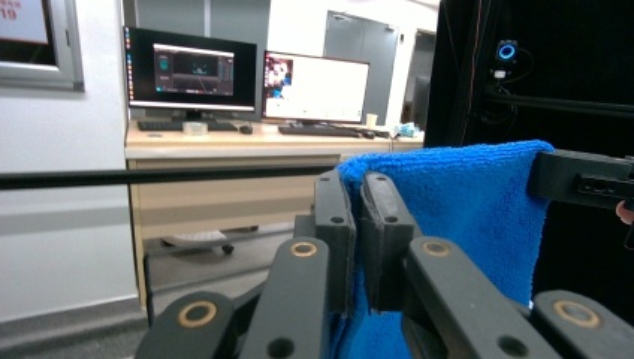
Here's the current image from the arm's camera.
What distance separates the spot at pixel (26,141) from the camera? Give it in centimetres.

About 103.0 centimetres.

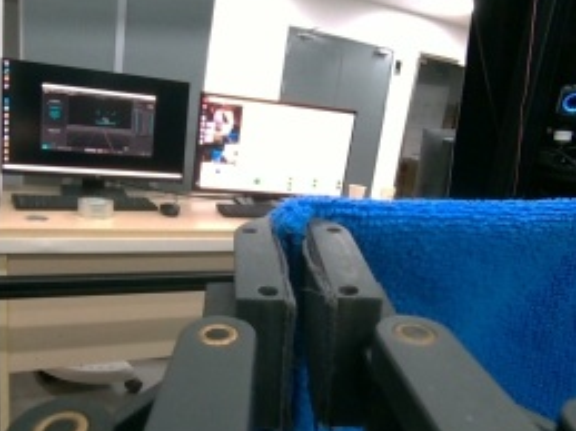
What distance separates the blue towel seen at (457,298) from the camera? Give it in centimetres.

About 15.6 centimetres.

